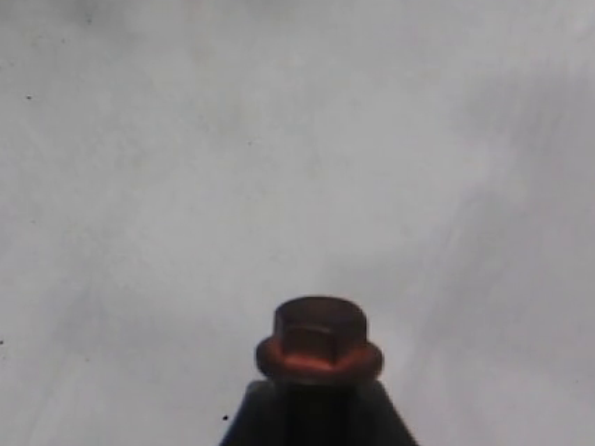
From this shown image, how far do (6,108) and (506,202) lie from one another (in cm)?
23.3

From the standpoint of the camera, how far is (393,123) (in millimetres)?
324

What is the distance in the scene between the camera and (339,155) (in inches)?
12.62

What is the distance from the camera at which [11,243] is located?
30.4 centimetres

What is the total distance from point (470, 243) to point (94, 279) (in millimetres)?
173

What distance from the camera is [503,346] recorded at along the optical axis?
0.321 meters

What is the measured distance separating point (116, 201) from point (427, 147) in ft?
0.479

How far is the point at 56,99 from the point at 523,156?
0.718 feet

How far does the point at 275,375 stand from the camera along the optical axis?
0.321 feet

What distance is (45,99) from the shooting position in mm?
310

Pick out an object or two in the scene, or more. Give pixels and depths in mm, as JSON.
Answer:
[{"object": "copper bolt", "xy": [317, 342], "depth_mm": 96}]

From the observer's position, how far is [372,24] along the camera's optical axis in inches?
12.87

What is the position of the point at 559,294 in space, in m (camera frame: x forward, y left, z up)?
(0.326, -0.125, -0.034)

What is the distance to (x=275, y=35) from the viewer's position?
322 millimetres

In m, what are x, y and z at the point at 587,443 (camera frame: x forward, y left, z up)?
(0.322, -0.136, -0.104)
